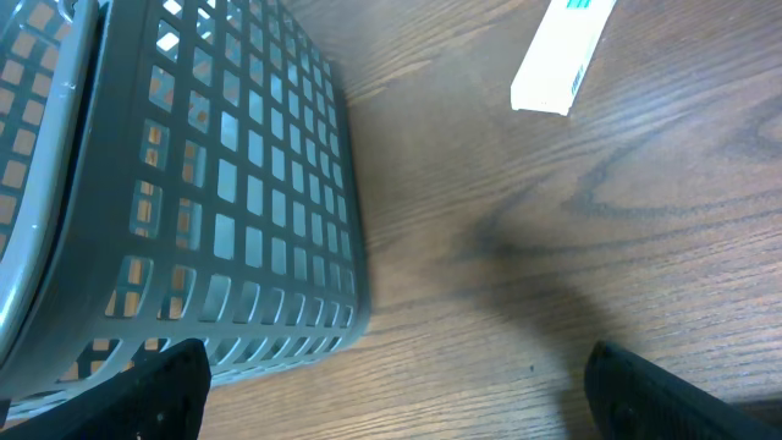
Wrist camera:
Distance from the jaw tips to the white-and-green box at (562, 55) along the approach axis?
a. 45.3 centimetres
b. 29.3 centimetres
b
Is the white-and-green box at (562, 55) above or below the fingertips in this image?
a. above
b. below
a
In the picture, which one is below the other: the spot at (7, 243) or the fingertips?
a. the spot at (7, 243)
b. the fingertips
b
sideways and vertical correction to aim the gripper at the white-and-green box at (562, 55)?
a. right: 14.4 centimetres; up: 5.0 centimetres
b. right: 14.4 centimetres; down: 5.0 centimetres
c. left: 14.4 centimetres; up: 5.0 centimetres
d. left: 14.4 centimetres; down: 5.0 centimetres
a
